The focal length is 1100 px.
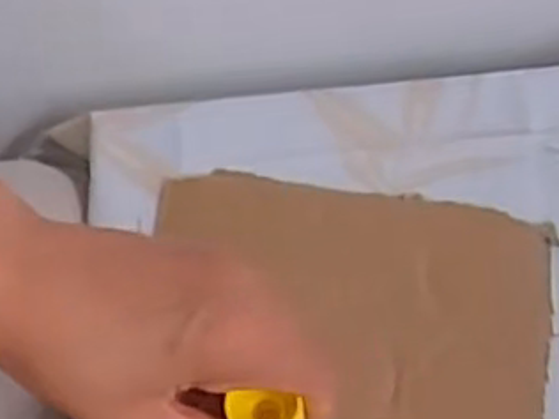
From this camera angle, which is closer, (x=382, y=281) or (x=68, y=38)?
(x=382, y=281)

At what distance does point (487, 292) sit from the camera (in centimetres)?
53.6

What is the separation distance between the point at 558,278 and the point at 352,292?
0.340 feet

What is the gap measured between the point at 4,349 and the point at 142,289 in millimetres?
51

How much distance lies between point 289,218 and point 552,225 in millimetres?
134

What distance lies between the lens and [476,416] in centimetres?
51.4

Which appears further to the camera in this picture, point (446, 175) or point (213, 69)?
point (213, 69)

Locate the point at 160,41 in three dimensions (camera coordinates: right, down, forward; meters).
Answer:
(-0.065, -0.092, 0.619)

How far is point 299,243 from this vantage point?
1.795 feet

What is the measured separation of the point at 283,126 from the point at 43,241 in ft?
0.73

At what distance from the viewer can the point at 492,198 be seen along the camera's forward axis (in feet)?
1.85

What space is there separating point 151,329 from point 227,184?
19.4 cm

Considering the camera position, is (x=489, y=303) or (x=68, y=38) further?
(x=68, y=38)

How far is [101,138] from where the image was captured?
1.964ft

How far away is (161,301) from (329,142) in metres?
0.22

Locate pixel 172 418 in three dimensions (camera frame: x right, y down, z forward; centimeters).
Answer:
(-3.9, 7.7, 40.6)

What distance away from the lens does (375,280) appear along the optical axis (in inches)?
21.16

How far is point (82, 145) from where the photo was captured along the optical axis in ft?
2.13

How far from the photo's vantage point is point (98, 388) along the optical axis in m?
0.39

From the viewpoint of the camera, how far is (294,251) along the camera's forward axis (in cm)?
54.5

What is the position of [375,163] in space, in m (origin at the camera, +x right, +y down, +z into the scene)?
(0.051, -0.024, 0.581)
